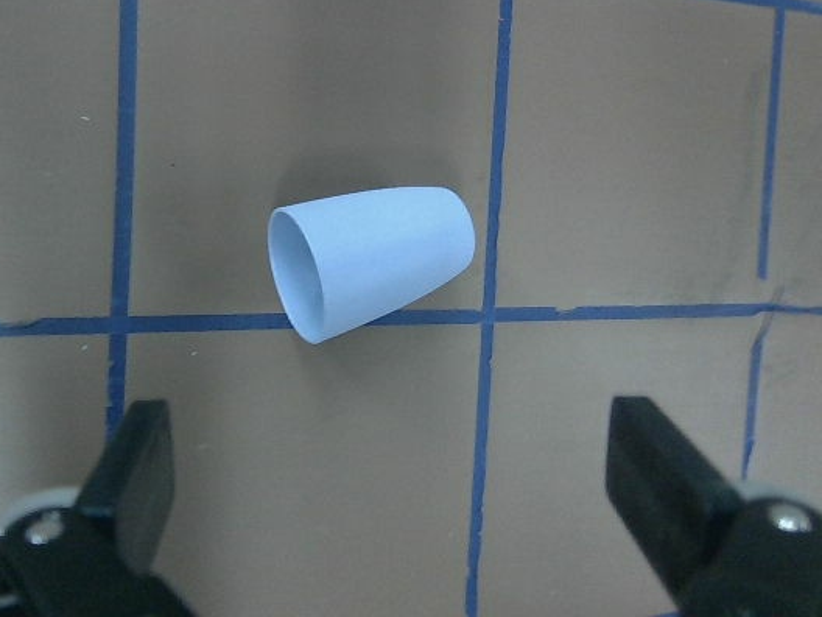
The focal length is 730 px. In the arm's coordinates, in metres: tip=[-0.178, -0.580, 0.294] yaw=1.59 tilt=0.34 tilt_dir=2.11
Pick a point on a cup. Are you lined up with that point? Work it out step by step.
Cup: pixel (352, 257)
Going straight down, the gripper lands at: (224, 289)
Offset right in the image ≈ 0.058 m
Offset up in the image ≈ 0.021 m
Image right, in the arm's axes = (cos(yaw), sin(yaw)) = (cos(1.59), sin(1.59)) = (-0.019, 1.000)
Image up, in the arm's axes = (-sin(yaw), cos(yaw)) = (-1.000, -0.019)
Move = offset right × image right + offset up × image up = 0.058 × (-0.019, 1.000) + 0.021 × (-1.000, -0.019) = (-0.022, 0.058) m
Goal = tip + move = (-0.178, -0.580) + (-0.022, 0.058) = (-0.200, -0.522) m
Distance to move = √((-0.022)² + 0.058²) = 0.062 m
Lined up (within 0.02 m)? 0.062 ≥ 0.02, so no
